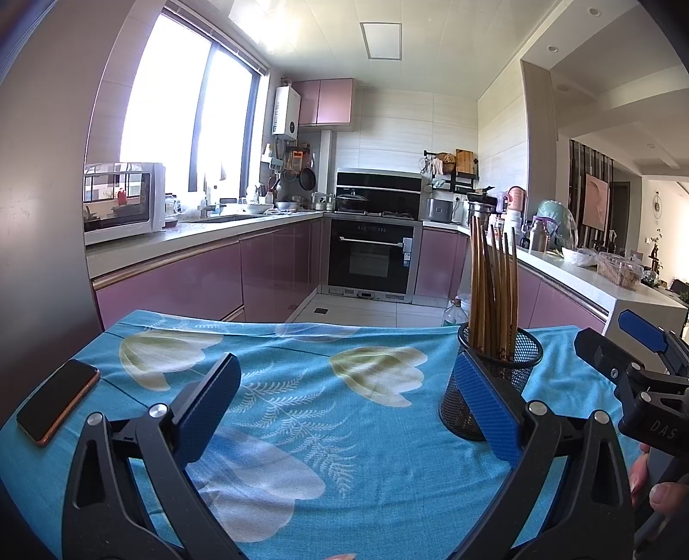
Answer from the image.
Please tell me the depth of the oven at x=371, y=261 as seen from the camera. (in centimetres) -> 245.0 cm.
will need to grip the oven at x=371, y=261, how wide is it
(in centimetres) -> 82.8 cm.
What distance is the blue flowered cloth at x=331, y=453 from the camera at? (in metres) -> 0.194 m.
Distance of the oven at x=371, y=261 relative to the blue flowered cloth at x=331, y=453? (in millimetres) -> 2290 mm.
